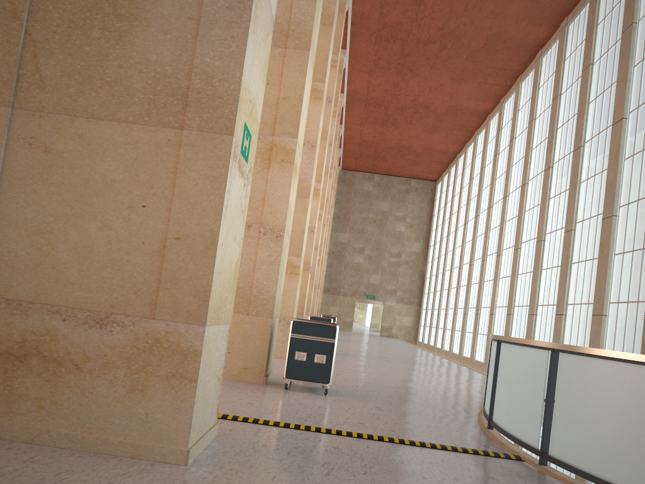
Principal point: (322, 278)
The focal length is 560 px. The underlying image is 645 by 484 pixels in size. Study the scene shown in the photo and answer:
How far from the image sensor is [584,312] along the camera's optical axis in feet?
68.9

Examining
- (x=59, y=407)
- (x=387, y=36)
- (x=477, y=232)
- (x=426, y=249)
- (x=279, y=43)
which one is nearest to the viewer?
(x=59, y=407)

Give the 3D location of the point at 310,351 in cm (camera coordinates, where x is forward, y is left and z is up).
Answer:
(1197, 25, -158)

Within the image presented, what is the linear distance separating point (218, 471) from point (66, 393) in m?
1.81

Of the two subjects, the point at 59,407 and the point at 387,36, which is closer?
the point at 59,407

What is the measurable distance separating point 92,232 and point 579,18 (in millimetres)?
26563

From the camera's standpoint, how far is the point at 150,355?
232 inches

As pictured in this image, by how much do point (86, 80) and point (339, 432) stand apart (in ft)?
18.7

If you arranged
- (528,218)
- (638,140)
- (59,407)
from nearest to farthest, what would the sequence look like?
(59,407) < (638,140) < (528,218)

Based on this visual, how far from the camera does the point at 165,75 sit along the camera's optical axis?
20.0 ft

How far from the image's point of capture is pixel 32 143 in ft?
19.9

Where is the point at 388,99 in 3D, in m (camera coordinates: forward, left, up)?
(39.64, -4.68, 12.75)

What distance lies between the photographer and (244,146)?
668 centimetres

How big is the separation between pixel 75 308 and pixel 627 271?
17.7 metres

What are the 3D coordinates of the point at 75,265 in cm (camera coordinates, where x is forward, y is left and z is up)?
(599, 266, 14)

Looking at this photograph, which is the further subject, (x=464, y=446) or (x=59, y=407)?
(x=464, y=446)

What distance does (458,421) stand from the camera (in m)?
10.9

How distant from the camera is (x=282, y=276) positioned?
13.4 metres

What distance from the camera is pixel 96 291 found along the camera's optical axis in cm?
597

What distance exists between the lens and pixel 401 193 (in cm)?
6039

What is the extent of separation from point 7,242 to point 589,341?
19.3 meters

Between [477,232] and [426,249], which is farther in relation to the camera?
[426,249]

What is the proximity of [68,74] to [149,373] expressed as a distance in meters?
3.39
